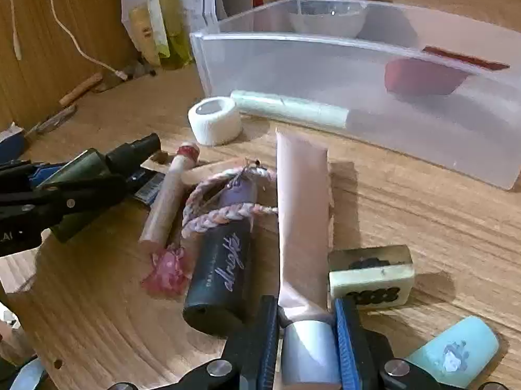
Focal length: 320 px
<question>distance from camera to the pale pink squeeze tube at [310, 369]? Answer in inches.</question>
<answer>4 inches from the camera.</answer>
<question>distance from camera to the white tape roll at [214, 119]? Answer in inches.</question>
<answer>9 inches from the camera.</answer>
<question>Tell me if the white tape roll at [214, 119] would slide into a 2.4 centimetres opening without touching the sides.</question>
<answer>no</answer>
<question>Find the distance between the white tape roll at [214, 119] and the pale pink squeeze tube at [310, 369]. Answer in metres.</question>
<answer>~0.19 metres</answer>
